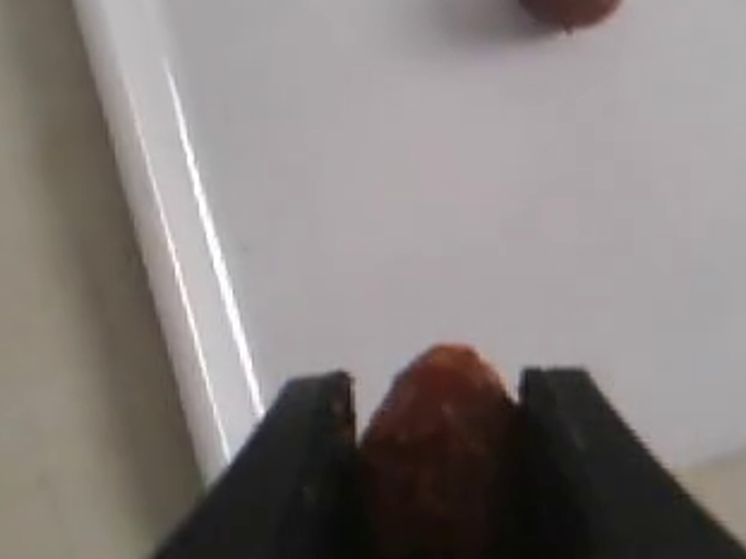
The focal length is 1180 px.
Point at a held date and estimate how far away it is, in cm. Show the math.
Position in the image: (440, 545)
Edge pixels: (362, 535), (520, 528)
Span in pixels = sqrt((520 - 362)^2 + (535 - 528)^2) = 158 px
Actual span ≈ 1.4 cm
Depth = focal length * actual span / span in pixels = 1180 * 1.4 / 158 = 10.5 cm
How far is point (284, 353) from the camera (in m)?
0.271
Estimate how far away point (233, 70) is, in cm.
27.6
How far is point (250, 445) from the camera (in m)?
0.100
